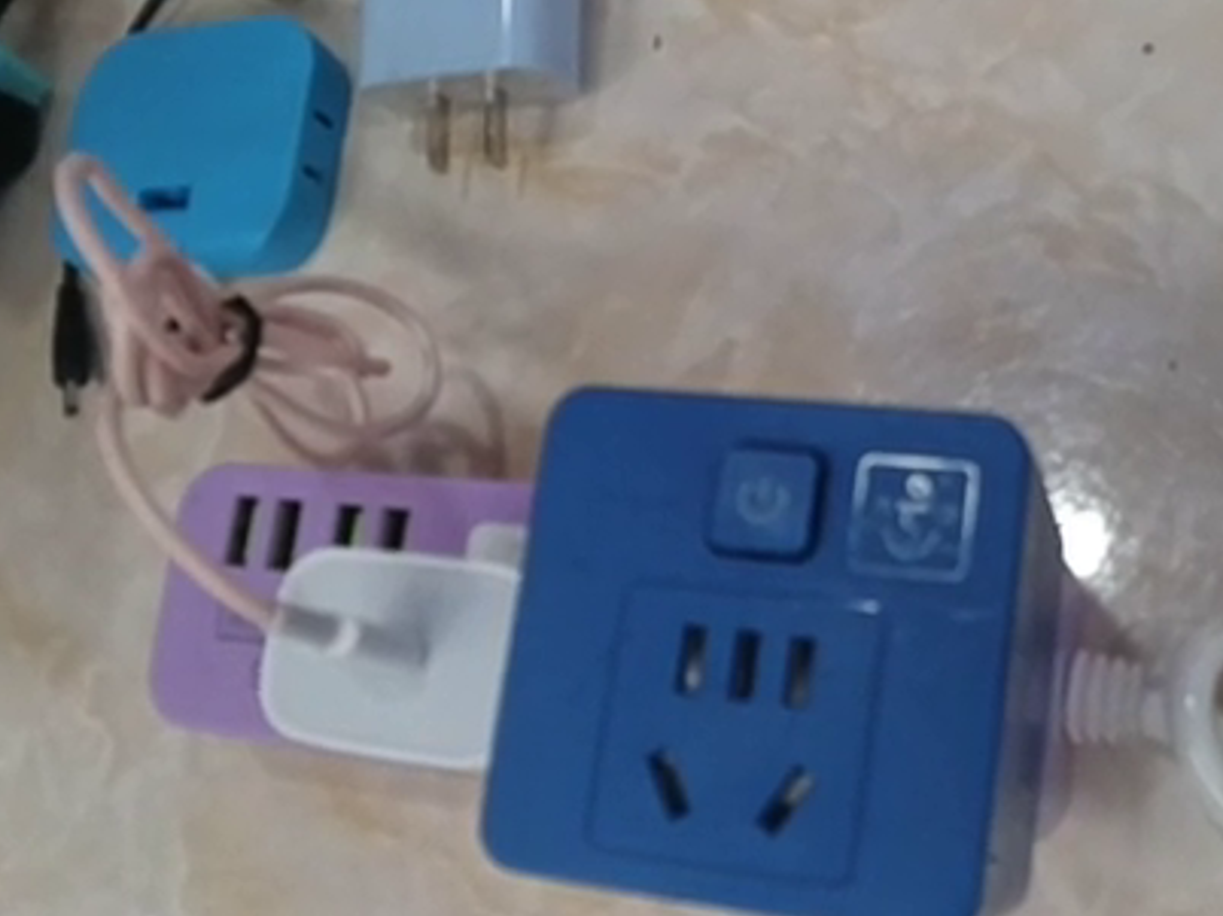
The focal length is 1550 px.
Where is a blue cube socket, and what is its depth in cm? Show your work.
Position in the image: (783, 646)
Endpoints: (746, 910), (818, 407)
Apparent size = √((818 - 746)² + (910 - 407)²) = 508 px
Real size ≈ 5.7 cm
Depth = focal length · real size / apparent size = 1550 · 5.7 / 508 = 17.4 cm
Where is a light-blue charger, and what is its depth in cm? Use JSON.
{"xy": [217, 123], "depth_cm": 31.7}
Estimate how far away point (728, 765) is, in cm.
17.0
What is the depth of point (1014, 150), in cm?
27.9
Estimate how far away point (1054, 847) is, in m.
0.242
